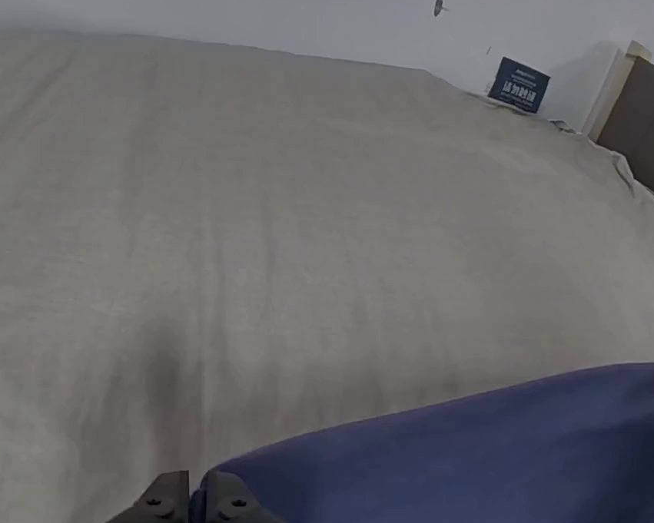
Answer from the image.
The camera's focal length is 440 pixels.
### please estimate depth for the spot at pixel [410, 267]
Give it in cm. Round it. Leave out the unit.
42

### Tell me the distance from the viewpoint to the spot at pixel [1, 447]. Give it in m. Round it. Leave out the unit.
0.18

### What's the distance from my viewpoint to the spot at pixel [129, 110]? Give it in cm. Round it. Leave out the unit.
48

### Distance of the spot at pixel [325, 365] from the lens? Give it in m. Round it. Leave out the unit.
0.31

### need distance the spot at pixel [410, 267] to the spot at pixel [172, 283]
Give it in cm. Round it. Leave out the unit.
22

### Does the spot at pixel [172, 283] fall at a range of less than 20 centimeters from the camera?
No

